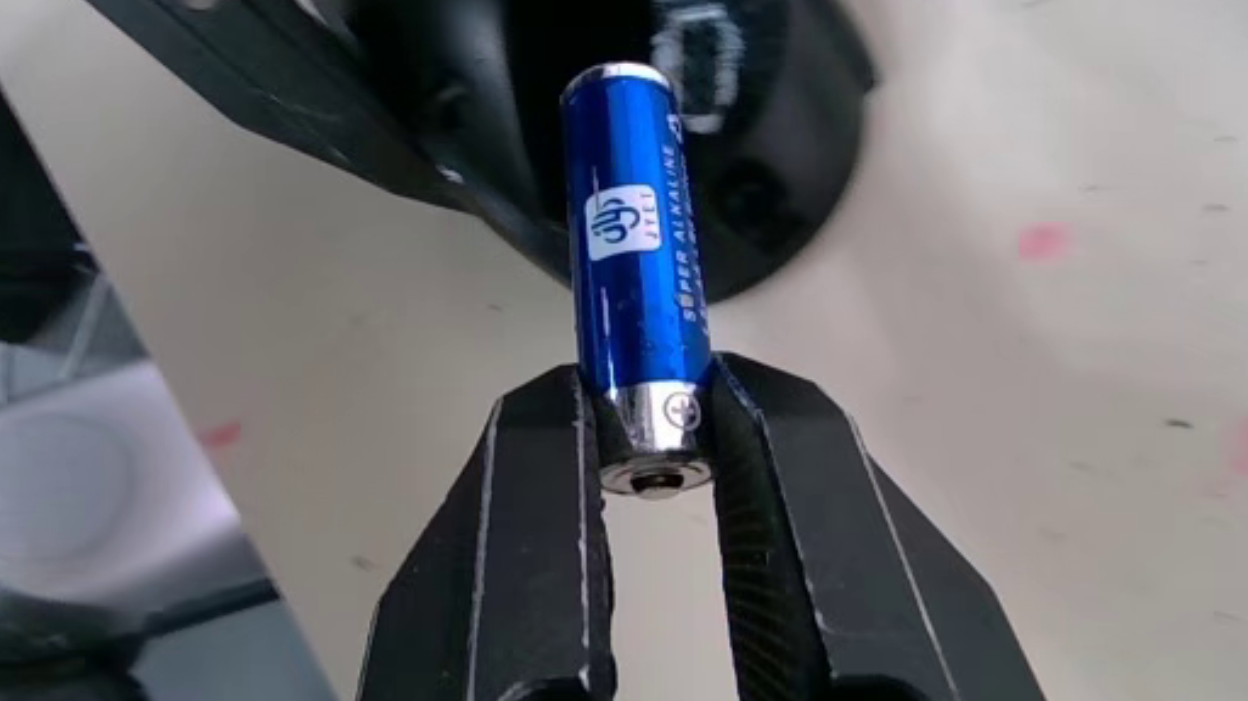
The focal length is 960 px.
1. Please, the length of the battery? Round it. Don't use digits.
Five centimetres
2. i need the depth for the battery
Round it. Don't use digits.
Ten centimetres
3. Could a parallel gripper set to 3 centimetres close around the battery?
Yes
